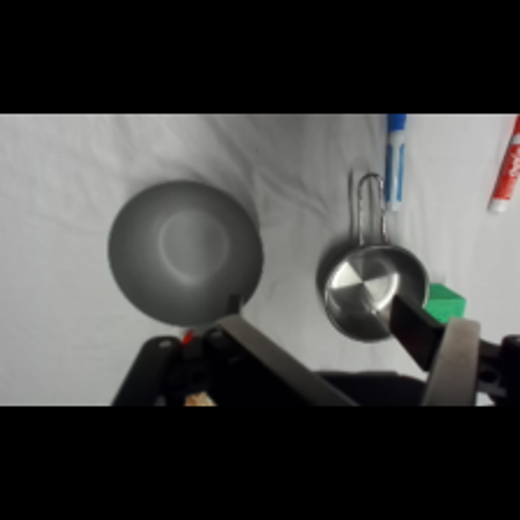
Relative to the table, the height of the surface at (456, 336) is 11.2 inches.
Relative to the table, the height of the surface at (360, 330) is 0.9 inches.
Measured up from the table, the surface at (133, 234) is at 1.0 inches.
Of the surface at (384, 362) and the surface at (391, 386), the surface at (384, 362) is lower.
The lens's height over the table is 14.5 inches.
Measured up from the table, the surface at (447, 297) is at 1.4 inches.
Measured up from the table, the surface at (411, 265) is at 1.1 inches.
